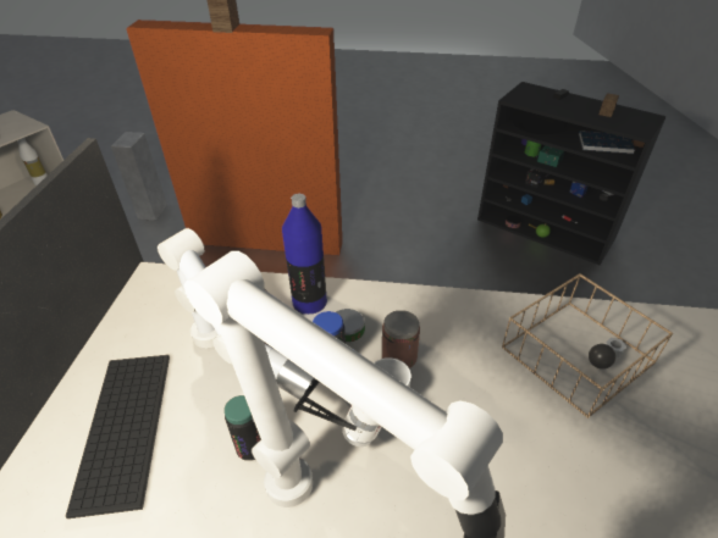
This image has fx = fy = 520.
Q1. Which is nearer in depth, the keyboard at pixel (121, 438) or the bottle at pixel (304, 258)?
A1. keyboard

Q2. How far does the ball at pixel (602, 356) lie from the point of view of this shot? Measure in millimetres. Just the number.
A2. 1117

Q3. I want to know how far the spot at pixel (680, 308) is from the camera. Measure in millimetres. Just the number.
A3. 1295

